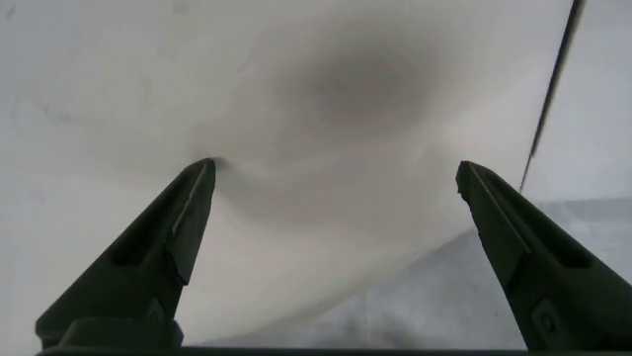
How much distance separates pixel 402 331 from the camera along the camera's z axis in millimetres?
588
